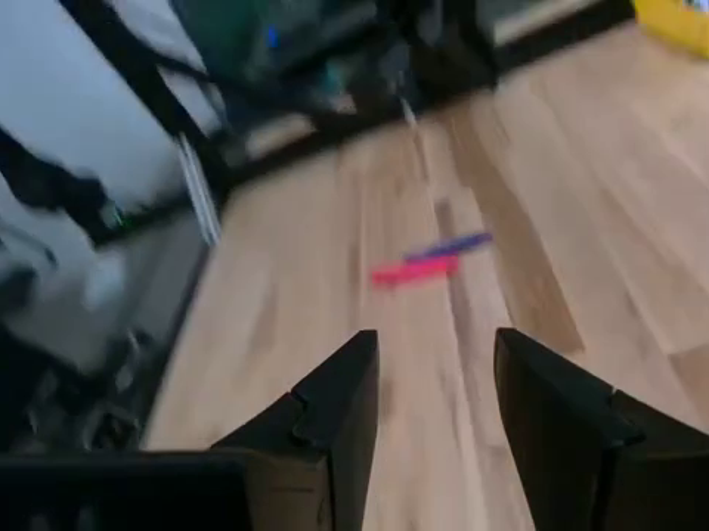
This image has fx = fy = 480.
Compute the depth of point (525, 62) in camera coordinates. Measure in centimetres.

63.1 cm

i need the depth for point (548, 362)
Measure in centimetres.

8.4 cm

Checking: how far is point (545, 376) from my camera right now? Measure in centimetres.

7.7 cm

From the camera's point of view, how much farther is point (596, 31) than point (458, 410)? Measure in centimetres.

26.8 cm

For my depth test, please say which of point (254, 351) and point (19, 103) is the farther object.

point (19, 103)

